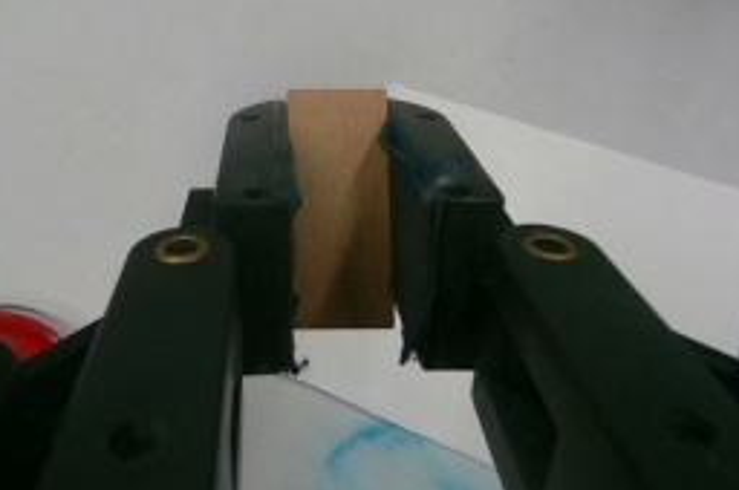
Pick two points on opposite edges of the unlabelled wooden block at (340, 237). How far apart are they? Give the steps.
Real size ≈ 3.8 cm
Endpoints: (337, 89), (342, 326)
Size in pixels = √((342 − 337)² + (326 − 89)²) = 237 px
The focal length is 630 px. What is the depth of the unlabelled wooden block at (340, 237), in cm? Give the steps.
Distance from the camera = focal length × real size ÷ size in pixels = 630 × 3.8 ÷ 237 = 10.1 cm
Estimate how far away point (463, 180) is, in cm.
8.3
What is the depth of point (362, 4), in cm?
24.6
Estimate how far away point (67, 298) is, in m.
0.219
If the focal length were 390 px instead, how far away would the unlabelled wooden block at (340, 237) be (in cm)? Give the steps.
Distance from the camera = focal length × real size ÷ size in pixels = 390 × 3.8 ÷ 237 = 6.3 cm
